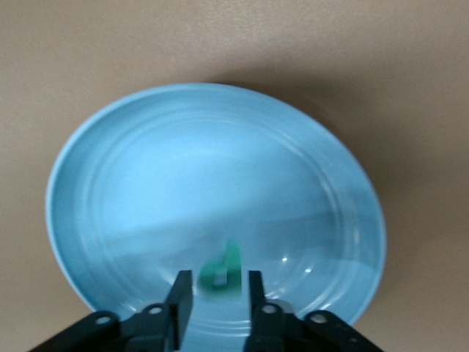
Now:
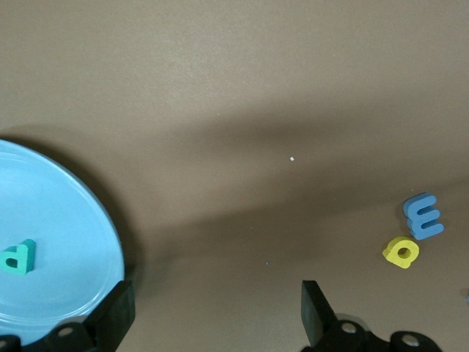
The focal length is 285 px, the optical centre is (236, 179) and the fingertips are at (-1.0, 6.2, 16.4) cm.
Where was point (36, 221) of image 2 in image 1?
[245, 210]
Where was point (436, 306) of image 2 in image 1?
out of view
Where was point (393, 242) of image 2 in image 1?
out of view
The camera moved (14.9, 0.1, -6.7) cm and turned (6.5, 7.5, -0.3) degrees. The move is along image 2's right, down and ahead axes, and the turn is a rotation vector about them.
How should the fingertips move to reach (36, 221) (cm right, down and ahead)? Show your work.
Match in image 1: (245, 210)
Lens distortion: small
Without the rotation = (245, 210) rotated by (-6.5, -7.5, 0.3) degrees = (207, 243)
Shift in x = 207 - 36 = 171 px
Pixels from centre = 207 - 236 = -29 px
Depth = (focal length · move right - pixels from centre · move ahead) / shift = (285 · 14.9 - (-29) · (-6.7)) / 171 = (4246.5 - 194.3) / 171 = 4052.2 / 171 = 23.7 cm
Right of the camera ≈ -16.9 cm
Down from the camera ≈ 3.6 cm
From the fingertips = (right, down, depth) - fingertips = (-16.9, 3.6, 23.7) - (-1.0, 6.2, 16.4) = (-15.9, -2.6, 7.3) cm
Would the fingertips close on that exact spot? no
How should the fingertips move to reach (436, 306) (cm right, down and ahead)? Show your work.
Match in image 1: out of view, so can't triangulate
Depth by eye ≈ 26.2 cm
Right of the camera ≈ 18.6 cm
Down from the camera ≈ 11.9 cm
From the fingertips = (right, down, depth) - fingertips = (18.6, 11.9, 26.2) - (-1.0, 6.2, 16.4) = (19.6, 5.7, 9.8) cm
Would the fingertips close on that exact spot? no
